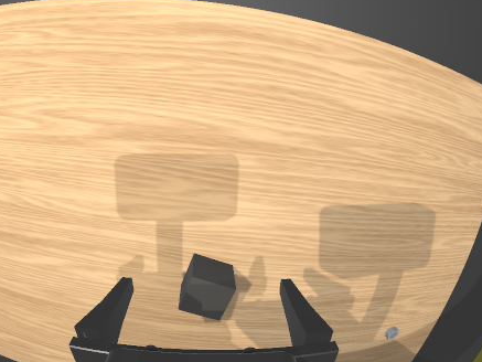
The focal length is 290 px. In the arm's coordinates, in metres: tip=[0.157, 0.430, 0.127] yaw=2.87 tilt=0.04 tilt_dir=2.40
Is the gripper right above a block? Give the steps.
Block: pixel (206, 287)
Where the gripper would land: (205, 234)
Error right in the picture: about 0.000 m
Error up in the picture: about -0.023 m
Picture right, in the arm's axes = (cos(yaw), sin(yaw)) = (cos(2.87), sin(2.87)) = (-0.963, 0.268)
Picture up, in the arm's axes = (-sin(yaw), cos(yaw)) = (-0.268, -0.963)
Move = error right * picture right + error up * picture up = 0.000 * (-0.963, 0.268) + (-0.023) * (-0.268, -0.963) = (0.006, 0.022) m
Target = tip + move = (0.157, 0.430) + (0.006, 0.022) = (0.163, 0.452) m
Length of the move = sqrt(0.006^2 + 0.022^2) = 0.023 m
Lined up (within 0.02 m)? 0.023 >= 0.02, so no
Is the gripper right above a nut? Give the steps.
Nut: pixel (392, 333)
Where the gripper would land: (205, 234)
Error right in the picture: about 0.185 m
Error up in the picture: about -0.125 m
Picture right, in the arm's axes = (cos(yaw), sin(yaw)) = (cos(2.87), sin(2.87)) = (-0.963, 0.268)
Picture up, in the arm's axes = (-sin(yaw), cos(yaw)) = (-0.268, -0.963)
Move = error right * picture right + error up * picture up = 0.185 * (-0.963, 0.268) + (-0.125) * (-0.268, -0.963) = (-0.145, 0.170) m
Target = tip + move = (0.157, 0.430) + (-0.145, 0.170) = (0.012, 0.600) m
Length of the move = sqrt((-0.145)^2 + 0.170^2) = 0.223 m
Lined up (within 0.02 m)? 0.223 >= 0.02, so no
